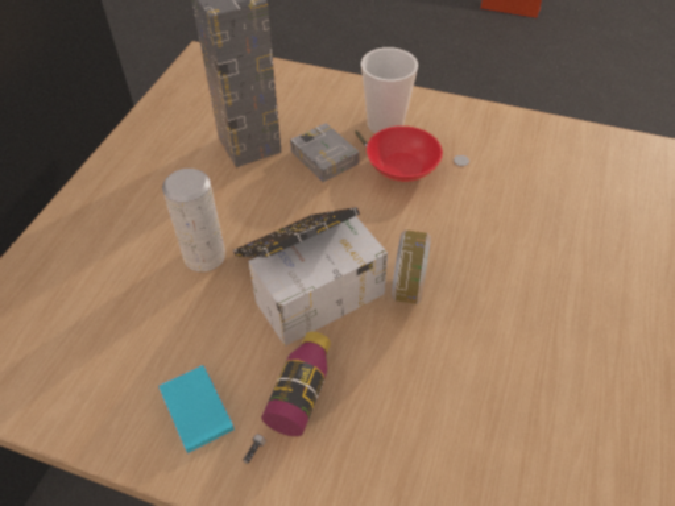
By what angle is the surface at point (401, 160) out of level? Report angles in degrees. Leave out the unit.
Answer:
1
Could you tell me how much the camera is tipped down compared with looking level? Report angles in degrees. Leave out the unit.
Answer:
51
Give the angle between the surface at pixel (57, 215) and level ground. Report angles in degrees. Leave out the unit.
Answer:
0
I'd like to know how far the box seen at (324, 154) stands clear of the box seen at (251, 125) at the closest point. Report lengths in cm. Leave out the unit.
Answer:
1.4
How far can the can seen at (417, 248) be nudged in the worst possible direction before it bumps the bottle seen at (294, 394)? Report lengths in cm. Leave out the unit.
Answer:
9.2
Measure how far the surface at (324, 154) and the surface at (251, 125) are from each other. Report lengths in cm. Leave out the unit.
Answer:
11.0
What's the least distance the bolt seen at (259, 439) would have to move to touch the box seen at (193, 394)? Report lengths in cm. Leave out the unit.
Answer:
2.3
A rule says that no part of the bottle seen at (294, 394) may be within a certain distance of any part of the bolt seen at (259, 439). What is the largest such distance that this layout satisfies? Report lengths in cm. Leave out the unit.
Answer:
1.2
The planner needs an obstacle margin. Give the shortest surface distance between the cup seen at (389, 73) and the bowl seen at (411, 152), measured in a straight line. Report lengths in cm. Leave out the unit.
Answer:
1.6
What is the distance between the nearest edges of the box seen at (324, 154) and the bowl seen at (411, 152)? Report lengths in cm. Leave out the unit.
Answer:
1.2
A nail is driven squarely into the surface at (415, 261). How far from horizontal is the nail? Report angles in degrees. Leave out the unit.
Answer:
60
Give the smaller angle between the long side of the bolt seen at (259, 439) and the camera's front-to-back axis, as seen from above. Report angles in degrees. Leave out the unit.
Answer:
29
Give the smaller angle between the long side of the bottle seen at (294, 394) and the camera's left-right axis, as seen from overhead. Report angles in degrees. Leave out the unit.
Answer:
71
